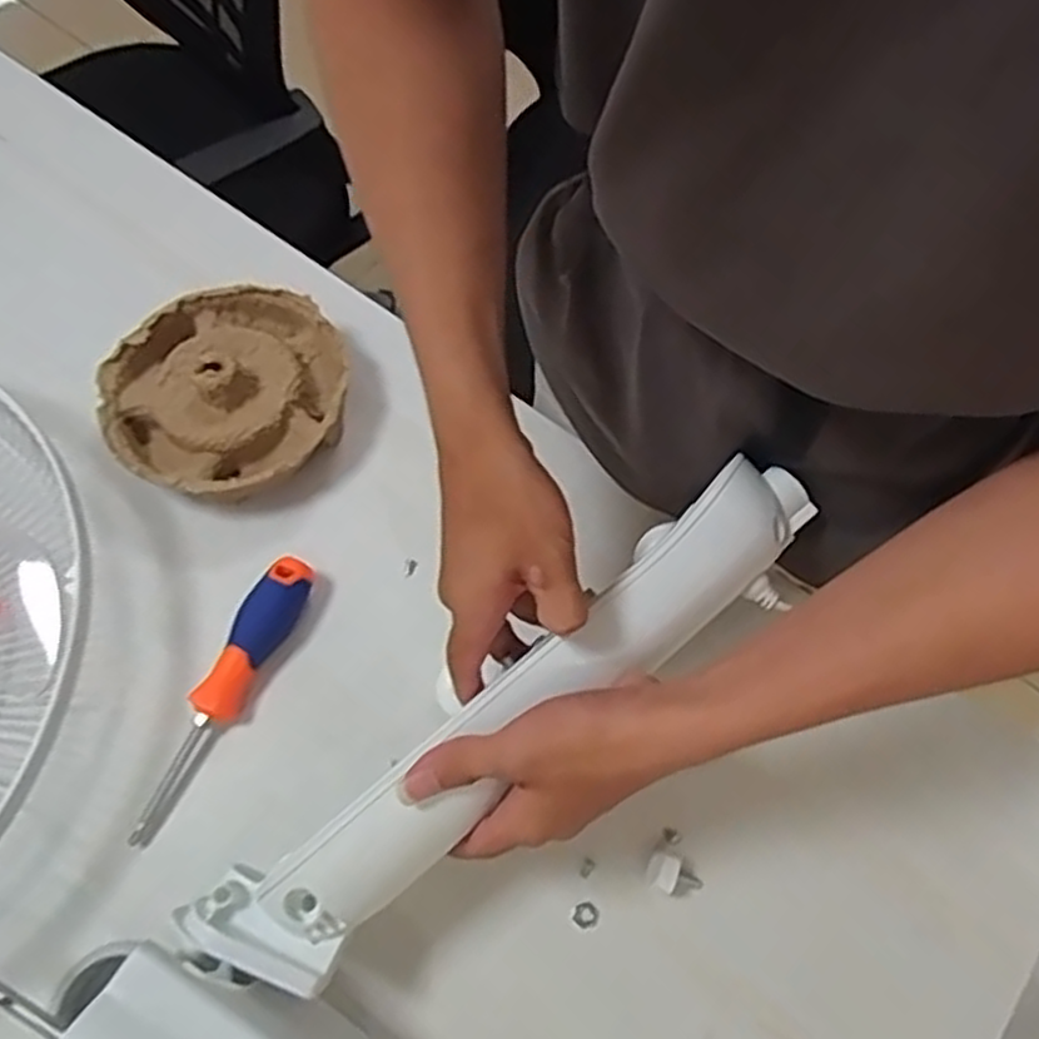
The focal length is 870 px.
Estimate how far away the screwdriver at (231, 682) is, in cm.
53.9
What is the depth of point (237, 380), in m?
0.59
